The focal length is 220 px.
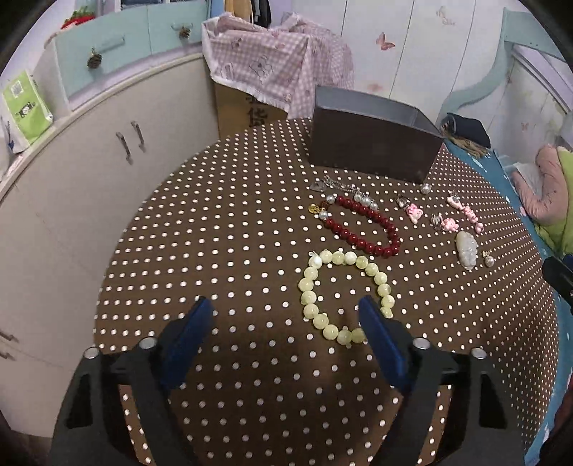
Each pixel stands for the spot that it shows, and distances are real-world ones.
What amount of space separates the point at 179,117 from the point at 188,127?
7.8cm

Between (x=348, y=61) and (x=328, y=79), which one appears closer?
(x=328, y=79)

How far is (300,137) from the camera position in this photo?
0.27m

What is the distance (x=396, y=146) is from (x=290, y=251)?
0.506ft

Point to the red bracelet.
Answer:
(362, 229)

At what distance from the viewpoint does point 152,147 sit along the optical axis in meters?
0.64

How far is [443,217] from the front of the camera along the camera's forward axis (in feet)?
0.65

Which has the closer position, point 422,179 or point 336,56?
point 422,179

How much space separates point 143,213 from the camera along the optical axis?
18.0 centimetres

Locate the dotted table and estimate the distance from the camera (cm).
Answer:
(215,251), 16.3 cm

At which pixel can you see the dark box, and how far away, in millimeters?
(372, 143), 197 millimeters

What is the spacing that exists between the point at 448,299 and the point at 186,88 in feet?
3.23

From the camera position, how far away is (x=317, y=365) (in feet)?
0.39

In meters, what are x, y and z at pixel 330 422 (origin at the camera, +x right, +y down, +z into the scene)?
(0.025, 0.106, 0.096)

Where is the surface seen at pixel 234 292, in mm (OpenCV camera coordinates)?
(-35, 35, 144)

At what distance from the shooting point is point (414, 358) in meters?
0.06

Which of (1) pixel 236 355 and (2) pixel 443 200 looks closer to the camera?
(1) pixel 236 355

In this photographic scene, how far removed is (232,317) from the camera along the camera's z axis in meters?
0.13

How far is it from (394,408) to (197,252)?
17.8 cm

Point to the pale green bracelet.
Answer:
(344, 294)

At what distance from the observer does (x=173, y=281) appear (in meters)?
0.14

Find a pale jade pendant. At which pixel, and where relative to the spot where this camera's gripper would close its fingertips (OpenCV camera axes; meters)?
(466, 249), offset (0.175, -0.026, 0.034)
